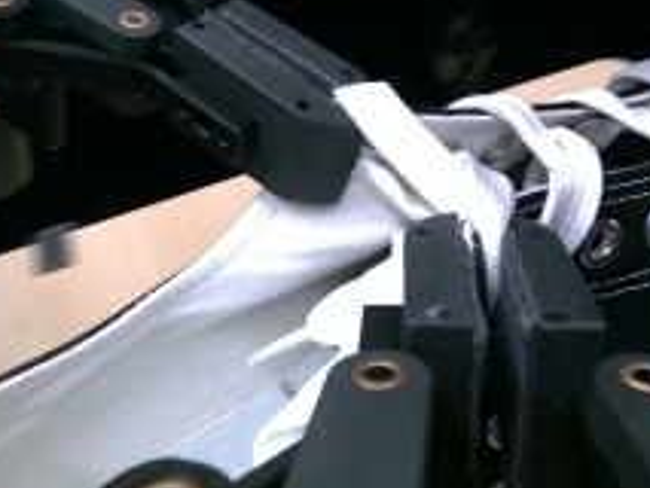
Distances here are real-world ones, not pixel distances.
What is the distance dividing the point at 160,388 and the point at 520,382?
0.09 meters

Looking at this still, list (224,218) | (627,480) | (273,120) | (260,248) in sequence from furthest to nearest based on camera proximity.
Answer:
1. (224,218)
2. (260,248)
3. (273,120)
4. (627,480)

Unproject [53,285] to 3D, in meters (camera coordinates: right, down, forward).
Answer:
(-0.174, 0.026, 0.459)

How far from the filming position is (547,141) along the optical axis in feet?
0.42

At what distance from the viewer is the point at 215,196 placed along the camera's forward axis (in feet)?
1.67

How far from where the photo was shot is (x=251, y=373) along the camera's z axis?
0.464ft

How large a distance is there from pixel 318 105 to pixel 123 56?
0.05 m

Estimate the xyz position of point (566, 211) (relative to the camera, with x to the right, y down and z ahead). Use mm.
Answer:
(45, -6, 119)

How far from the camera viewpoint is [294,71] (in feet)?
0.40

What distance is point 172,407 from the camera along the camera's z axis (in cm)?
14.1

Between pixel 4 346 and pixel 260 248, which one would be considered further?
pixel 4 346

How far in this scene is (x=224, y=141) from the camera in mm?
116

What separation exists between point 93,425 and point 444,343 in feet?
0.29

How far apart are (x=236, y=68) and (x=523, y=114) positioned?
0.218 feet

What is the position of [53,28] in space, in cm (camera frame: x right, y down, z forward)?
(-5.5, -4.4, 14.1)

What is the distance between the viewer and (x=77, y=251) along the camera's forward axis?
0.48 meters

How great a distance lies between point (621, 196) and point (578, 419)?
72 mm

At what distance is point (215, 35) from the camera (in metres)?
0.13

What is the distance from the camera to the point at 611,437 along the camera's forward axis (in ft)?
0.20

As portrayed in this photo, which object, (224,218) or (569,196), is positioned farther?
(224,218)

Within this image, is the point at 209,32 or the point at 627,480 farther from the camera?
the point at 209,32

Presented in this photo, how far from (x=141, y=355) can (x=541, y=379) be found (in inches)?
3.35

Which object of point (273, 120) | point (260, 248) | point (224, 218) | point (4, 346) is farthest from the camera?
point (224, 218)
